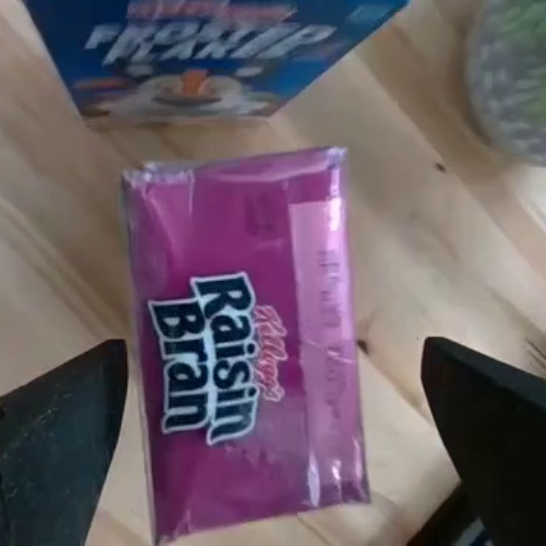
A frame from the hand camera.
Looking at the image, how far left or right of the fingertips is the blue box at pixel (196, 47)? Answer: 1.9 centimeters to the left.
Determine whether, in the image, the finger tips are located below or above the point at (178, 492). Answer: Above.
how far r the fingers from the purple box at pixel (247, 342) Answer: 2.1 centimeters.
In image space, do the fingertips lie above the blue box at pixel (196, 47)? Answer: No.
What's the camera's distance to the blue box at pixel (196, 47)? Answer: 11.1 centimeters.
